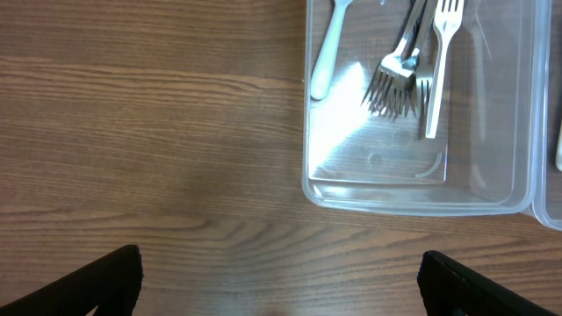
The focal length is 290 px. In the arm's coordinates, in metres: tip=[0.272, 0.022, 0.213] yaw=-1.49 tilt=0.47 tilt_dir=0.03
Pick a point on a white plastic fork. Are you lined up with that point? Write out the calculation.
White plastic fork: at (448, 20)
Where the gripper would land: (276, 192)
Offset right in the picture ~ 0.185 m
Offset up in the picture ~ 0.190 m
Picture right, in the arm's axes = (cos(yaw), sin(yaw)) = (cos(-1.49), sin(-1.49)) = (0.081, -0.997)
Picture up, in the arm's axes = (-sin(yaw), cos(yaw)) = (0.997, 0.081)
Move = offset right * picture right + offset up * picture up = 0.185 * (0.081, -0.997) + 0.190 * (0.997, 0.081) = (0.204, -0.169) m
Goal = tip + move = (0.272, 0.022) + (0.204, -0.169) = (0.476, -0.147) m
Length of the move = sqrt(0.204**2 + (-0.169)**2) = 0.265 m
Lined up (within 0.02 m)? 0.265 >= 0.02, so no
